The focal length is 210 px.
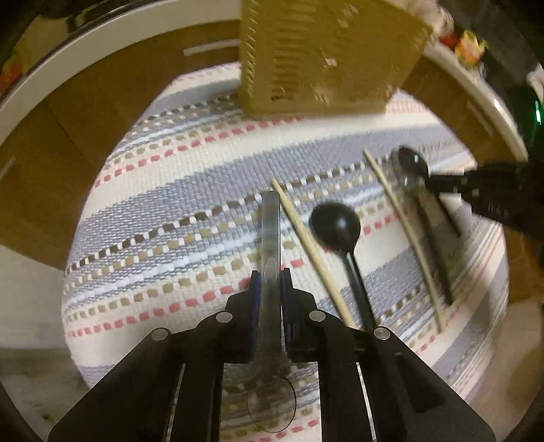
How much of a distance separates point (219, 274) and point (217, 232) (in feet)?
0.099

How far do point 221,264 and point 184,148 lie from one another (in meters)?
0.107

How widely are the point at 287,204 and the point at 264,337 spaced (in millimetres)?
96

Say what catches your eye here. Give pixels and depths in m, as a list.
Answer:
- striped mat (190, 211): 0.147 m
- woven basket (306, 61): 0.129 m

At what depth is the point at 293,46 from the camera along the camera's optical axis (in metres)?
0.113

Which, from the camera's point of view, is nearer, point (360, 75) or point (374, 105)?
point (360, 75)

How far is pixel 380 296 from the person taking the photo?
0.465ft

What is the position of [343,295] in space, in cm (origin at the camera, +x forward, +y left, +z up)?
(13.9, -5.2, -5.1)

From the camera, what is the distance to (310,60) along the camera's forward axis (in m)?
0.129

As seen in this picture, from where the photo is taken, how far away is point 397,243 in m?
0.158

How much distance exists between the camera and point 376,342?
6.4cm

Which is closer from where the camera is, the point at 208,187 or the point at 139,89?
the point at 208,187

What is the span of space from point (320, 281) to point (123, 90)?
363mm

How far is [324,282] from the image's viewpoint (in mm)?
142

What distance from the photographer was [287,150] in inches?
6.91

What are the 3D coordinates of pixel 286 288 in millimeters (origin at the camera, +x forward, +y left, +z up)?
(105, -8, -32)

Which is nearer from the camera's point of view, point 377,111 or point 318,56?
point 318,56

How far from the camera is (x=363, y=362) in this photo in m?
0.066
